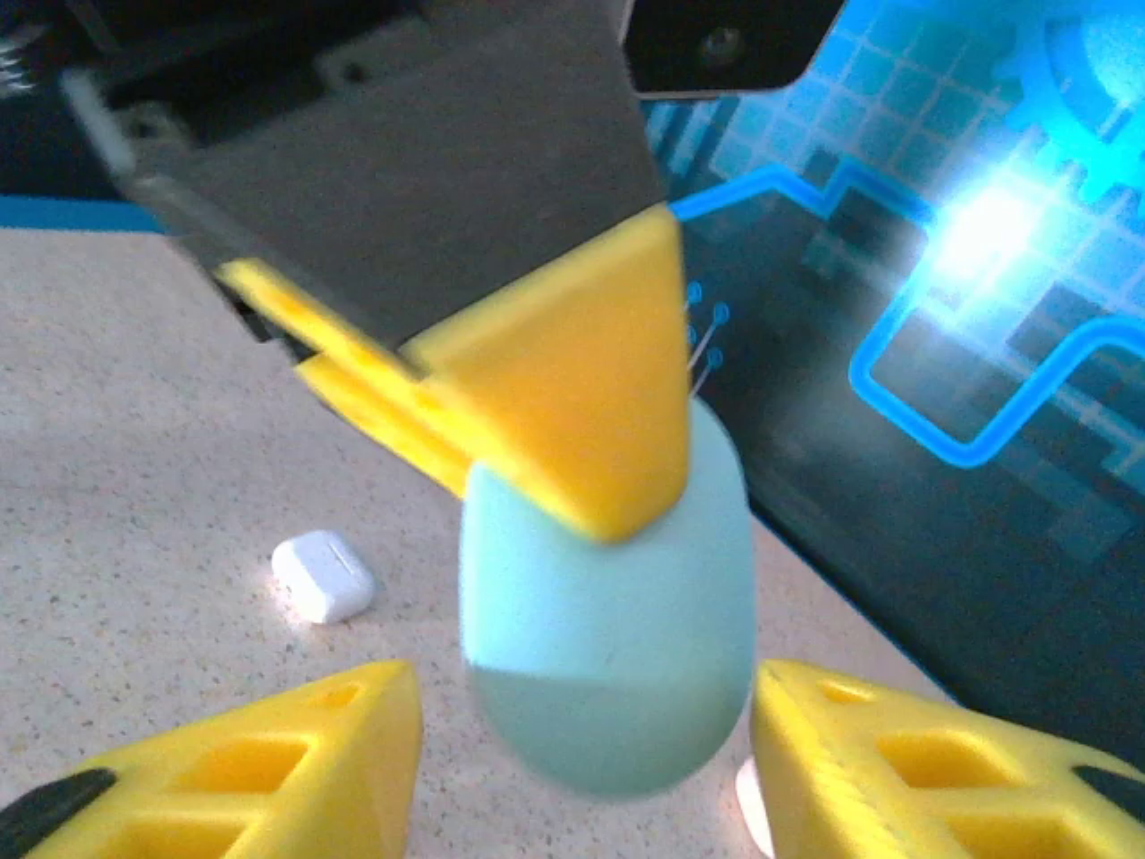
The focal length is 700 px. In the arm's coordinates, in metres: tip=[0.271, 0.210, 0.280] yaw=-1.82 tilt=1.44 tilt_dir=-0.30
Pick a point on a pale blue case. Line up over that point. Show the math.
Pale blue case: pixel (605, 609)
Spot straight below the gripper: (585, 696)
Gap right in the picture ≈ -0.003 m
Gap up in the picture ≈ 0.003 m
Picture right, in the arm's axes = (cos(yaw), sin(yaw)) = (cos(-1.82), sin(-1.82)) = (-0.247, -0.969)
Picture up, in the arm's axes = (-sin(yaw), cos(yaw)) = (0.969, -0.247)
Move = gap right * picture right + gap up * picture up = -0.003 * (-0.247, -0.969) + 0.003 * (0.969, -0.247) = (0.004, 0.002) m
Target = tip + move = (0.271, 0.210) + (0.004, 0.002) = (0.275, 0.212) m
Distance to move = sqrt(0.004^2 + 0.002^2) = 0.004 m
Lined up before moving (within 0.02 m)? 0.004 < 0.02, so yes
